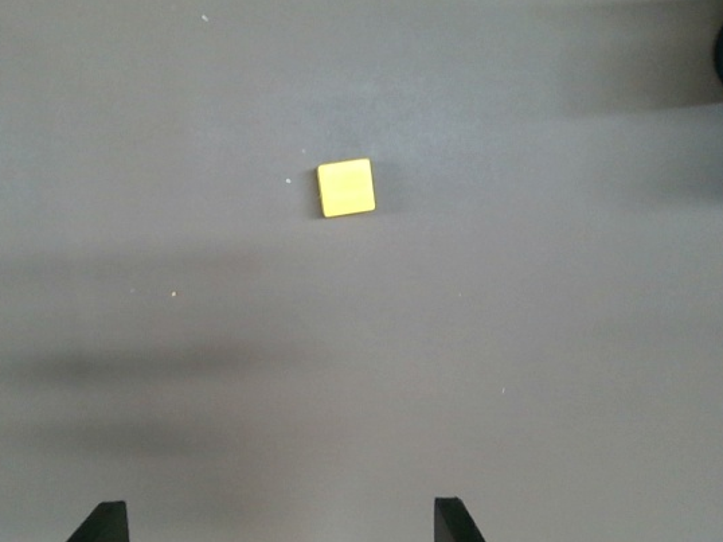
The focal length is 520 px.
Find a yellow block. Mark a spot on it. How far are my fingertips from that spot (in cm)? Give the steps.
Where the fingertips would meet: at (282, 509), depth: about 16.4 cm
Yellow block: at (347, 179), depth: about 49.9 cm
Ahead = object depth - fingertip depth = 49.9 - 16.4 = 33.5 cm
Right of the fingertips: about 4.1 cm
Down from the fingertips: about -19.4 cm
Total distance = sqrt(ahead^2 + right^2 + down^2) = sqrt(33.5^2 + 4.1^2 + (-19.4)^2) = 38.9 cm
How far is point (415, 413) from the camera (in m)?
0.608
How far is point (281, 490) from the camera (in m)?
0.629
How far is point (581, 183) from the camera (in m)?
0.545
